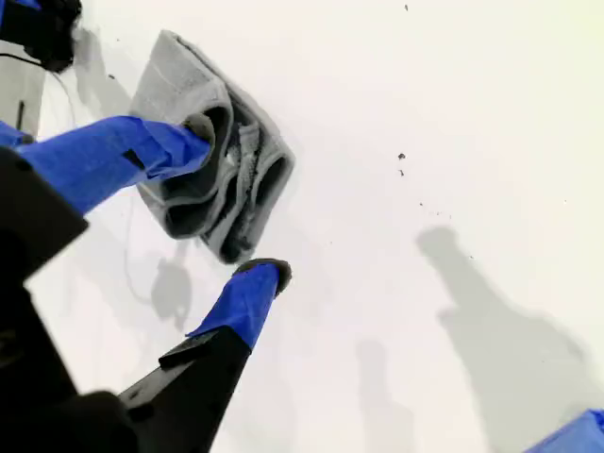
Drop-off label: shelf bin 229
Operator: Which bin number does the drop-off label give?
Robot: Bin 229
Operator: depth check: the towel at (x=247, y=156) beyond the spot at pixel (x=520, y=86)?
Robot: Yes.
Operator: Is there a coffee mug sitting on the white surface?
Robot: No, there is no coffee mug there.
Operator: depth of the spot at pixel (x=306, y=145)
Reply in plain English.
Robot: The estimated depth of the spot at pixel (x=306, y=145) from the camera is 10.9 inches.
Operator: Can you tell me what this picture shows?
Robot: A black robotic gripper with blue-wrapped fingers is beside a folded gray cloth on a white surface scattered with a few dark specks.
